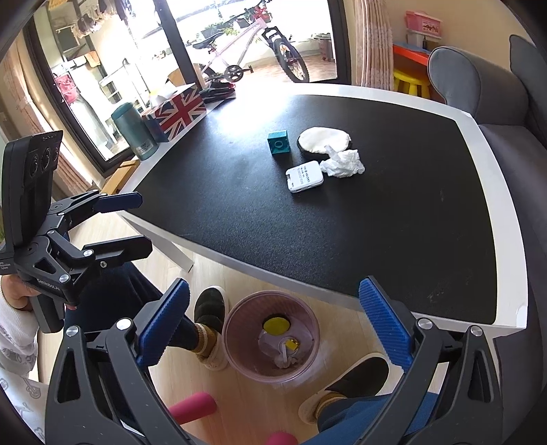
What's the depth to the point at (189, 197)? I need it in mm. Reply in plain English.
The point at (189, 197) is at a depth of 322 mm.
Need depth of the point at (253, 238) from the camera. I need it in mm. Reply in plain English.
From the viewpoint of this photo, the point at (253, 238) is 250 mm away.
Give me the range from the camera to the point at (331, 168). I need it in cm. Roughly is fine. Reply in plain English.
Measured from the camera, the point at (331, 168) is 26 cm away.
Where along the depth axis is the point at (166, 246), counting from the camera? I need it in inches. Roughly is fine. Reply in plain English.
The distance between the lens and the point at (166, 246) is 25 in.
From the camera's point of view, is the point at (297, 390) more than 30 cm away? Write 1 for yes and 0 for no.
1
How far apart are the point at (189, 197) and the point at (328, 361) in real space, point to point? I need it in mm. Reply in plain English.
Between the point at (189, 197) and the point at (328, 361), the distance is 560 mm.
